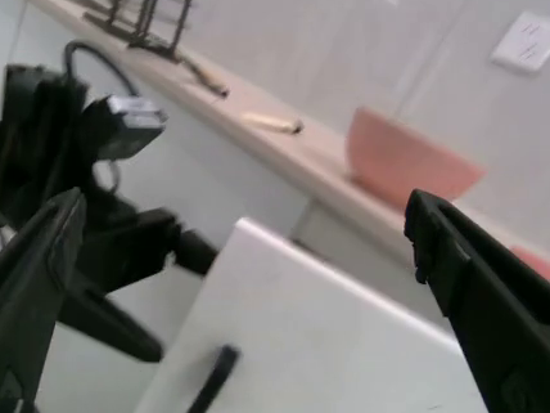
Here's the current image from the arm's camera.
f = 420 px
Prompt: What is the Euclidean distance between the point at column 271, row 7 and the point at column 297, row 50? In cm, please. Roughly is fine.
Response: Approximately 15 cm

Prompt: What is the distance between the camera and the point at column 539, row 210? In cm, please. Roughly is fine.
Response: Approximately 82 cm

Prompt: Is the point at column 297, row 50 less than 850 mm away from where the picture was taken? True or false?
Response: False

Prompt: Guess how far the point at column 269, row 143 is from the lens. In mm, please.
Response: Approximately 434 mm

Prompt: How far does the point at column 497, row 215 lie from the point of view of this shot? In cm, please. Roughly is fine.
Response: Approximately 85 cm

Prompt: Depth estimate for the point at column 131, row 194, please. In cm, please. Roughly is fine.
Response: Approximately 58 cm

